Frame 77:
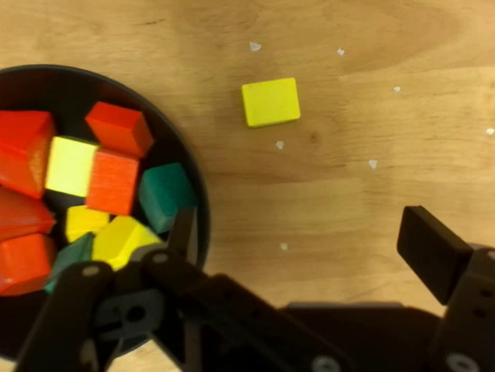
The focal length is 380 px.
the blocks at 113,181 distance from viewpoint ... 22.8 centimetres
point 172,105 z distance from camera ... 27.4 centimetres
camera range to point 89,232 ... 23.7 centimetres
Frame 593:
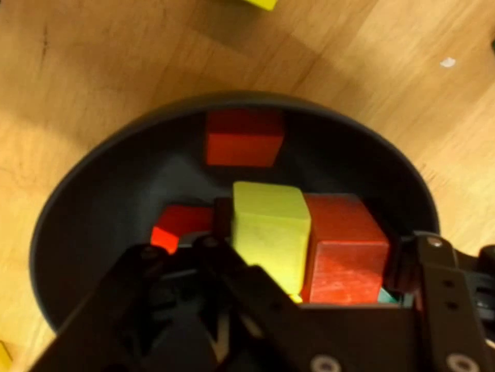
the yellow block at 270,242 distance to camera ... 14.3 centimetres
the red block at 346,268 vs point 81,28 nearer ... the red block at 346,268
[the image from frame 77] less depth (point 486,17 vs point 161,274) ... point 161,274
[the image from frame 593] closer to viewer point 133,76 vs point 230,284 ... point 230,284
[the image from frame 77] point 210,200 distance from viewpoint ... 28.2 centimetres
